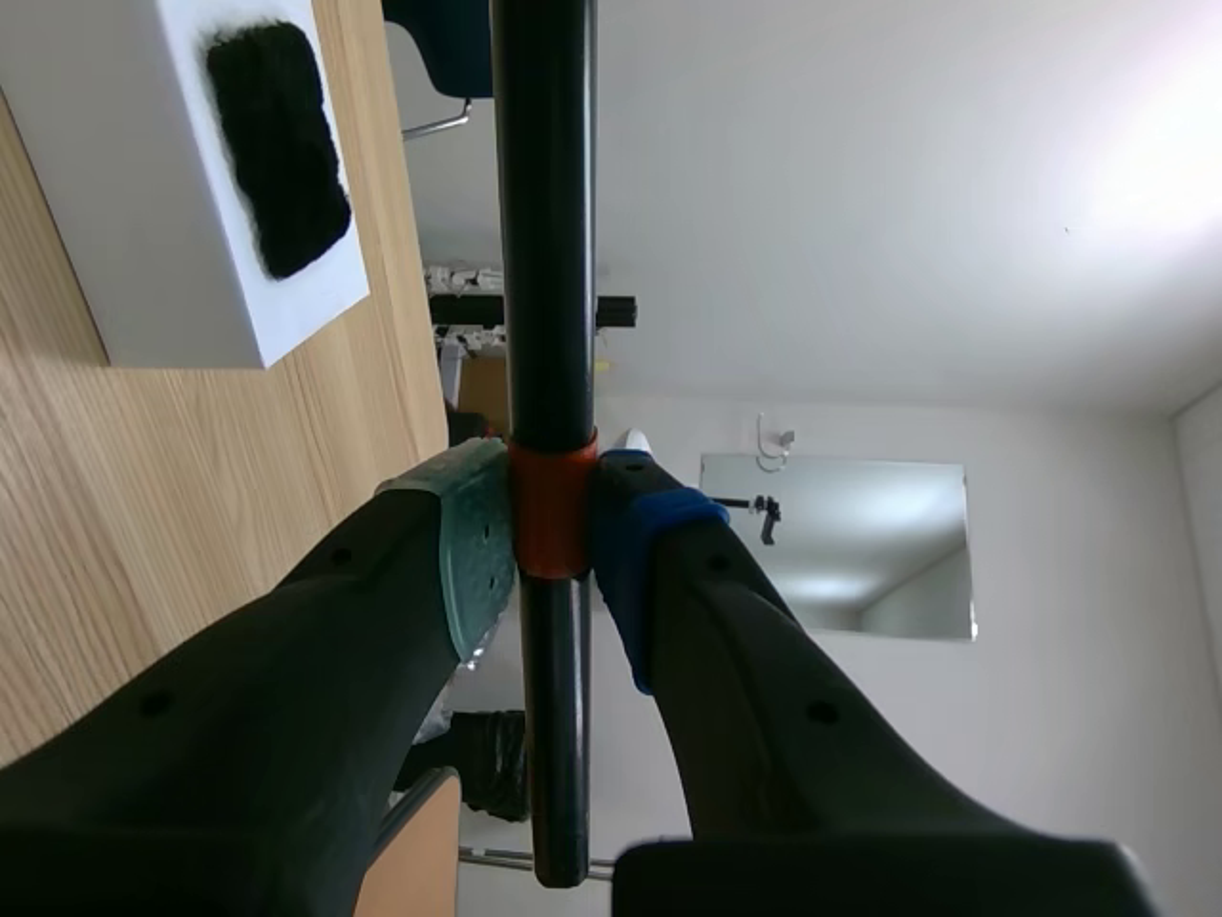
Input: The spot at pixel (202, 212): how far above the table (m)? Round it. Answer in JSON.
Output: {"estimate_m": 0.07}
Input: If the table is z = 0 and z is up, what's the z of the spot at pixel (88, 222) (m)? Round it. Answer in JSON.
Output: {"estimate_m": 0.02}
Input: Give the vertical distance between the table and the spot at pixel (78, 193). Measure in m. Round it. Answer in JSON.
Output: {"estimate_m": 0.02}
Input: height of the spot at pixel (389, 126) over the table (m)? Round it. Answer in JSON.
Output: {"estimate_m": 0.00}
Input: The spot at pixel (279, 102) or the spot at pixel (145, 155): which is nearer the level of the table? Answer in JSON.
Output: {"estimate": "spot at pixel (145, 155)"}
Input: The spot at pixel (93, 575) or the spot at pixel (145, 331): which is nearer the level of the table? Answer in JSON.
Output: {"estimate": "spot at pixel (93, 575)"}
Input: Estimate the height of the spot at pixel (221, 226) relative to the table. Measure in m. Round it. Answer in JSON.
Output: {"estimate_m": 0.08}
